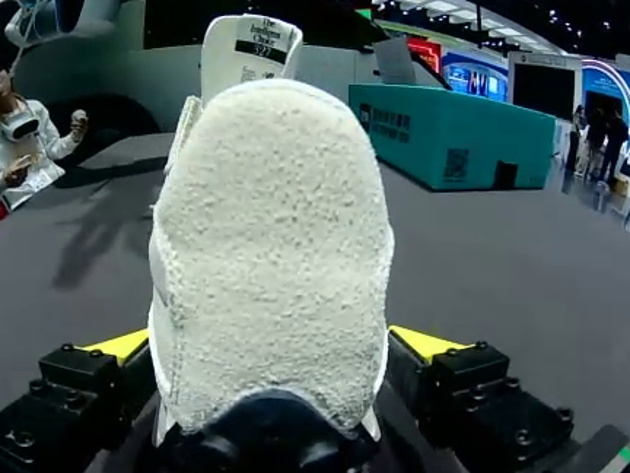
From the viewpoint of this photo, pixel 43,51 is 151.2 centimeters away.
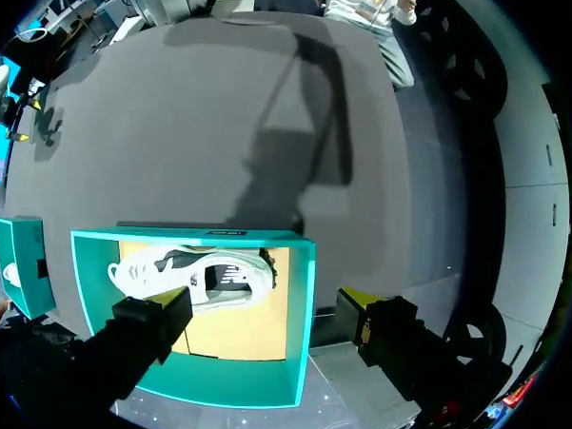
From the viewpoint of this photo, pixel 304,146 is 36.8 centimeters away.
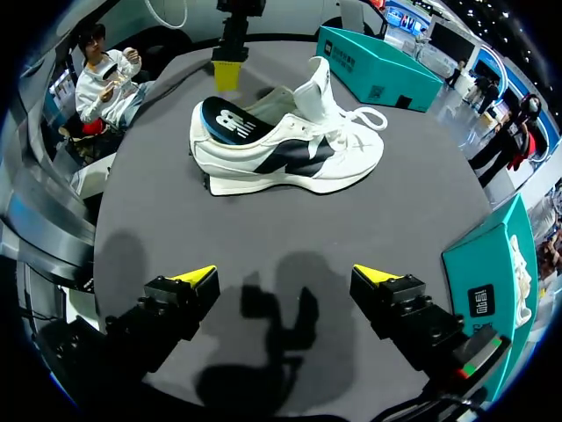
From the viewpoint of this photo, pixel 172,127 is 32.6 centimeters away.
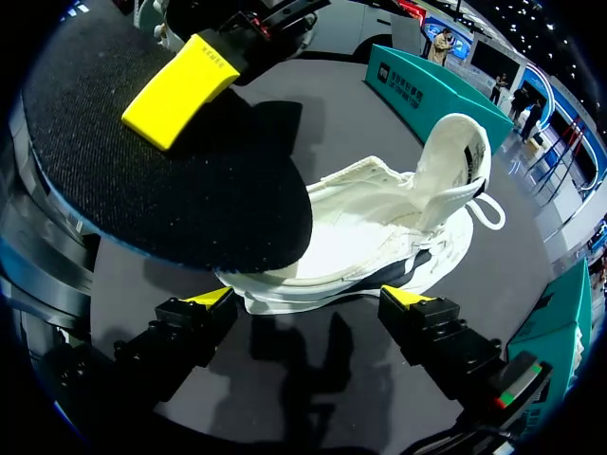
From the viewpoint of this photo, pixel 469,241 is 18.1 centimeters away.
